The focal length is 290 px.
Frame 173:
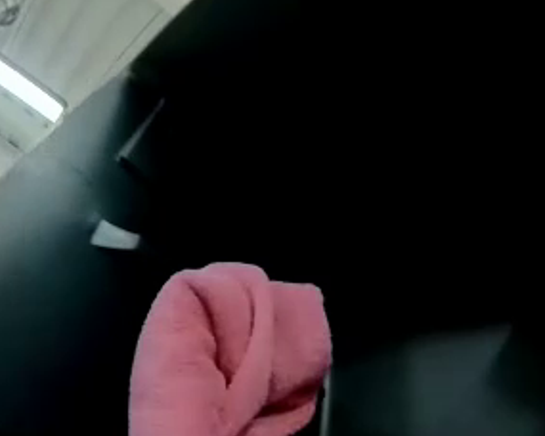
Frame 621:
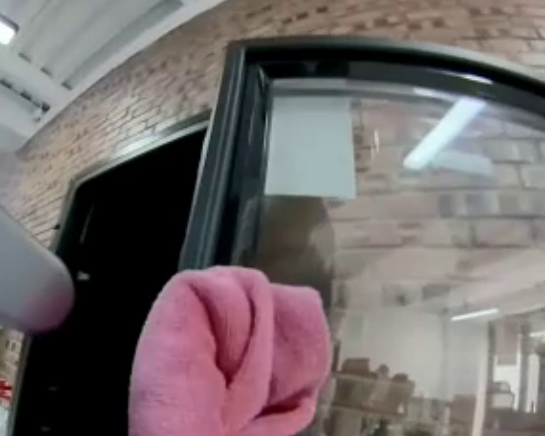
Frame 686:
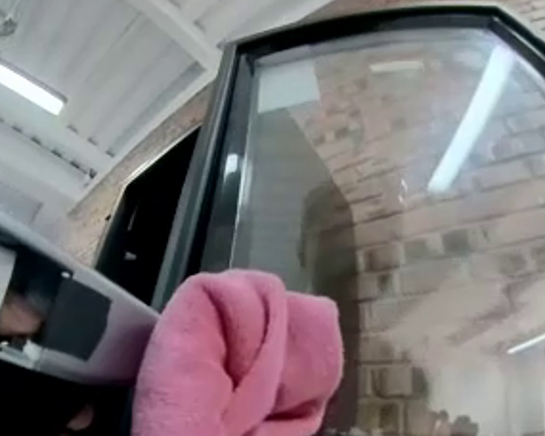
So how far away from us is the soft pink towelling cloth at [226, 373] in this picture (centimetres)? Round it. Approximately 8 centimetres.
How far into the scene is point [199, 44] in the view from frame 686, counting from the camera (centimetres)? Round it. It's roughly 191 centimetres from the lens.
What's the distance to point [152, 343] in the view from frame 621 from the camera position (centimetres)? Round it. Close to 8 centimetres.
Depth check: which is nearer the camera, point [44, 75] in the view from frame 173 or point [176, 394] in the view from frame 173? Point [176, 394] in the view from frame 173 is in front.
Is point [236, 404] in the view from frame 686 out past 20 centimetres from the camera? no
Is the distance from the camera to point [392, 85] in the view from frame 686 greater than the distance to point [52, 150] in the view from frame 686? no
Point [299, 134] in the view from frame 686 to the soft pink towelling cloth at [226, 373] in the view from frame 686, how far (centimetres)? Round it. Approximately 24 centimetres.
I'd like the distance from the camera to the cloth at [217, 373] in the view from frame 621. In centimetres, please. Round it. It's 8 centimetres away.
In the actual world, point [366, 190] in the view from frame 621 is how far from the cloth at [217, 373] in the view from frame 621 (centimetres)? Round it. Straight line: 18 centimetres.
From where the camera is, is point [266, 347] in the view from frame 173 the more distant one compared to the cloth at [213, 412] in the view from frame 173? yes
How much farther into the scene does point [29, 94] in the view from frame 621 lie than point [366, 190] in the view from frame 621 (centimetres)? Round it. About 198 centimetres further away.
